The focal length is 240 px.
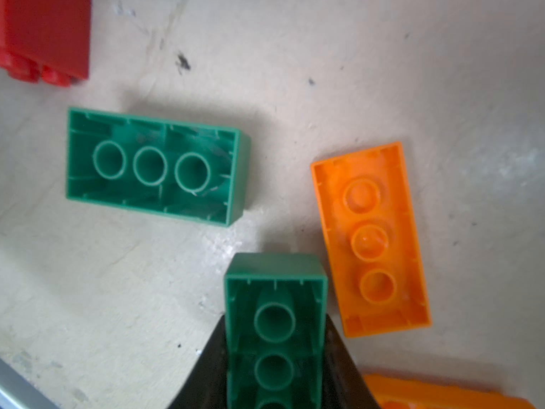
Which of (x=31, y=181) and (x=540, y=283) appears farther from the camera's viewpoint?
(x=31, y=181)

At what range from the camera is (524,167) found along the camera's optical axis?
0.090 m

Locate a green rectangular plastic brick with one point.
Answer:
[275,279]

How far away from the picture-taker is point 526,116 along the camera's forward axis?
0.288 ft

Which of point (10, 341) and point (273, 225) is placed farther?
point (10, 341)

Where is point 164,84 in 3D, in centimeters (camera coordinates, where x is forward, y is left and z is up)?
(10.3, 4.7, 4.9)

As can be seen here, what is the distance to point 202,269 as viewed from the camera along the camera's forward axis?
0.112 meters

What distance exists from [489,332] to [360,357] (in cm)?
5.3

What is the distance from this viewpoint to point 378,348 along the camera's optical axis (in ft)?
0.351

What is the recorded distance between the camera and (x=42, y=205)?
4.68 inches

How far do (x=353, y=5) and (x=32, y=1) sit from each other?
11.6 cm

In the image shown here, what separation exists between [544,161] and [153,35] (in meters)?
0.162

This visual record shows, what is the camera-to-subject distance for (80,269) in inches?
4.75

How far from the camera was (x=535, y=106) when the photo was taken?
0.087 meters

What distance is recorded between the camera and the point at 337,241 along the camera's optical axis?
0.315 feet

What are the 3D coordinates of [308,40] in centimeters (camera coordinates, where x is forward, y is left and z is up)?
(9.4, -1.4, 6.1)

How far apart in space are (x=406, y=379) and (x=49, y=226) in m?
0.181
